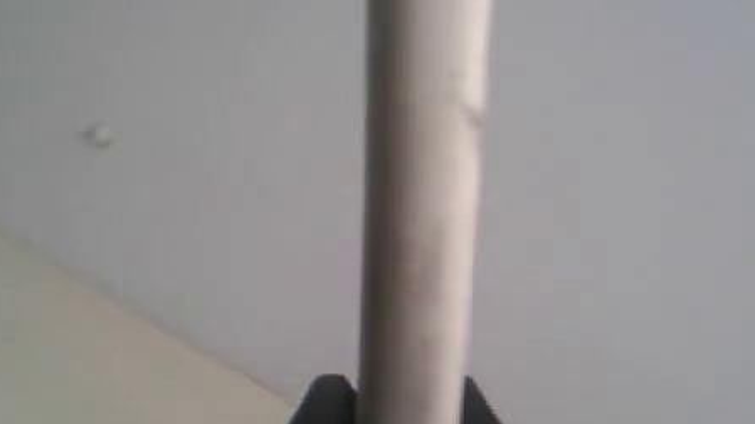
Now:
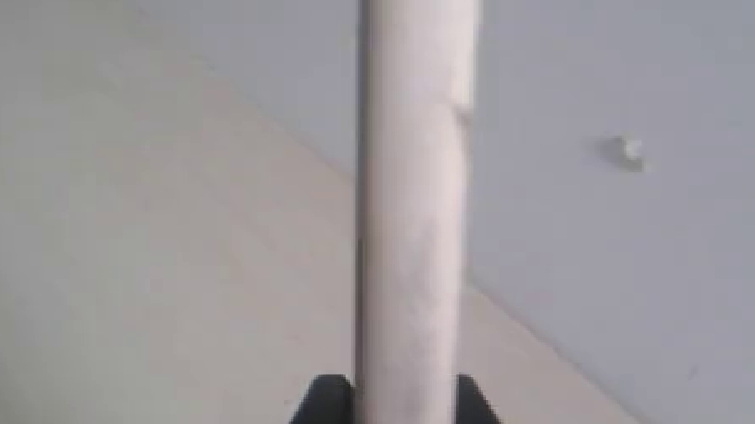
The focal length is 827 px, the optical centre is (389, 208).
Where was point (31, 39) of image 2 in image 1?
out of view
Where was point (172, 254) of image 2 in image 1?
out of view
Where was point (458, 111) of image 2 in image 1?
moved
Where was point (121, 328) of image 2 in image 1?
out of view
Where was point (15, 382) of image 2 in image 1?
out of view
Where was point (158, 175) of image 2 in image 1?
out of view
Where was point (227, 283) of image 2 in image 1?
out of view
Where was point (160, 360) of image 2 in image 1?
out of view
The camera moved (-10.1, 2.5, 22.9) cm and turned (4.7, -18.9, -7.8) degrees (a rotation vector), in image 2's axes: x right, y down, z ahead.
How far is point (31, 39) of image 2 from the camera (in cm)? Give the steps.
Same point in image 1: out of view, so can't triangulate
Depth by eye ≈ 60.1 cm
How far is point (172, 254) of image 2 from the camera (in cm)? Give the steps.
Same point in image 1: out of view, so can't triangulate
Depth by eye ≈ 45.0 cm
